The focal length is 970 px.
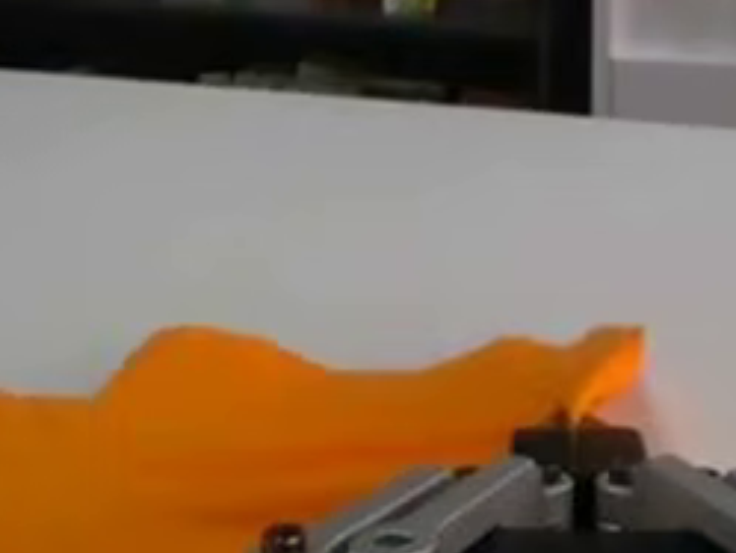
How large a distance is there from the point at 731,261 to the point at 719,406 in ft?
0.246

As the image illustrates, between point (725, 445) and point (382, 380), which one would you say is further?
point (382, 380)

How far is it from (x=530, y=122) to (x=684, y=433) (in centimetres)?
20.3

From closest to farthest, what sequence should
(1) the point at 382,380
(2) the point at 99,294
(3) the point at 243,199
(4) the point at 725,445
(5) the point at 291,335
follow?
(4) the point at 725,445
(1) the point at 382,380
(5) the point at 291,335
(2) the point at 99,294
(3) the point at 243,199

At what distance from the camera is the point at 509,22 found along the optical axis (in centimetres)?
152.3

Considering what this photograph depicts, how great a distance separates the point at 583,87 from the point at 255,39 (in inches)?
28.11

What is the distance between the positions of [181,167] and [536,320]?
0.609 ft

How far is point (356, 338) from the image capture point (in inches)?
12.40

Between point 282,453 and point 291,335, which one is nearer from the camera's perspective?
point 282,453

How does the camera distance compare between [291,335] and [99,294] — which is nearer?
[291,335]

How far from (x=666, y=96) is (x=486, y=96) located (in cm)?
51.5

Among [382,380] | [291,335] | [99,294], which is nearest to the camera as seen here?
[382,380]

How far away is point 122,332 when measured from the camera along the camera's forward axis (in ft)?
1.090

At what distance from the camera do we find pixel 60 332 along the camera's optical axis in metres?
0.337

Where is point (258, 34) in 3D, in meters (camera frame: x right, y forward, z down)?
(-0.213, 1.974, -0.489)

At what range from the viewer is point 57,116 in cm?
48.5

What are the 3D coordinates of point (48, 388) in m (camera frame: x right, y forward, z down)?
(-0.094, 0.313, 0.033)

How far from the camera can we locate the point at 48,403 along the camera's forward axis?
0.304m

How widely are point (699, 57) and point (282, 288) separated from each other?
114.4cm

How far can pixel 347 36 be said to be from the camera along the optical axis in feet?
6.156

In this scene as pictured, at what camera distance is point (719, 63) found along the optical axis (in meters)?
1.306

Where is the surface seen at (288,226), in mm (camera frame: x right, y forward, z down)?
(-29, 376, -20)

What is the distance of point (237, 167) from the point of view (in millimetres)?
420
